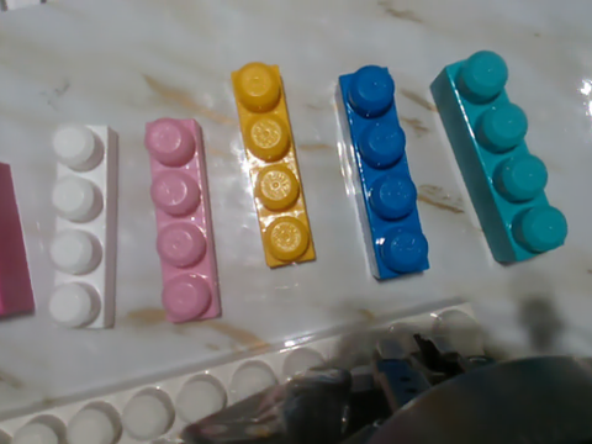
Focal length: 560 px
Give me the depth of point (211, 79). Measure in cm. around 37.7 centimetres
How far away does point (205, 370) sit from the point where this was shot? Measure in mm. around 349 millimetres
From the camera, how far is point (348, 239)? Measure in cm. around 37.3 centimetres
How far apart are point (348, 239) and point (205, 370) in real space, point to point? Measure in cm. around 12.4 centimetres
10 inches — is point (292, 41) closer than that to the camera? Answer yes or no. no
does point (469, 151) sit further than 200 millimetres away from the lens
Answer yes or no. yes
